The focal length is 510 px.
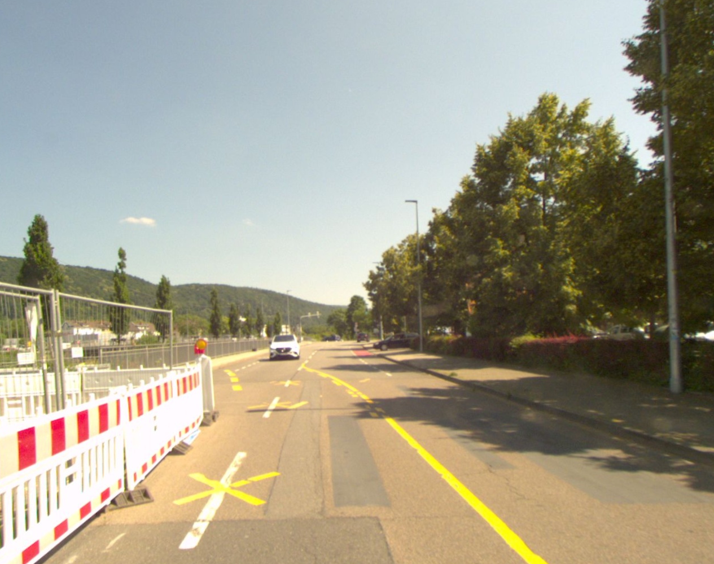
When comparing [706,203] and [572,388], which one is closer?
[706,203]

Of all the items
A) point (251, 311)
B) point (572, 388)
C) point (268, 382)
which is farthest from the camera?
point (251, 311)

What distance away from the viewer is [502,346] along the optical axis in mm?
20628

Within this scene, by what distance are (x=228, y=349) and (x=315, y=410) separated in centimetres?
3086

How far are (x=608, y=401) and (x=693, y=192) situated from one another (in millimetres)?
4501

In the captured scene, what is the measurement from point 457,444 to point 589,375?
844 cm

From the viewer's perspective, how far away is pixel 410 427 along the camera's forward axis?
903cm

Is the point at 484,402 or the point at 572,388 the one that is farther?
the point at 572,388

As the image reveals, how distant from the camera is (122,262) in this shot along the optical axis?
24.5 metres

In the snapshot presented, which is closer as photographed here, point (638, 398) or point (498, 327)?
point (638, 398)

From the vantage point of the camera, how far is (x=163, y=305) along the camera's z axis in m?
31.1

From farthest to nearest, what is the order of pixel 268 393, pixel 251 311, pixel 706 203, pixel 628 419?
1. pixel 251 311
2. pixel 268 393
3. pixel 706 203
4. pixel 628 419

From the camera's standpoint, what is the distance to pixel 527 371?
696 inches

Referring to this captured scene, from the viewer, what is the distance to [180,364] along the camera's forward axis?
27077mm

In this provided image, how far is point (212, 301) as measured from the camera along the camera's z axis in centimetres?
4528

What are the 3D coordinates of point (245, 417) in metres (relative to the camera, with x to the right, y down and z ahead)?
(-2.33, 2.79, 10.14)

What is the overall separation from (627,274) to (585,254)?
4.75 feet

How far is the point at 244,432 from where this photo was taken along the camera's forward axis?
28.3 ft

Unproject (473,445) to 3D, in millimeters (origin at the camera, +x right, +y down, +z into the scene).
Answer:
(1667, 2421, 7620)

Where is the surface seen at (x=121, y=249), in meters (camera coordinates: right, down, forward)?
(-11.84, -1.62, 24.68)

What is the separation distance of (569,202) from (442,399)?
21.0ft

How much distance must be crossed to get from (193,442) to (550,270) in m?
16.5

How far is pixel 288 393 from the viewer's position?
14.1 m
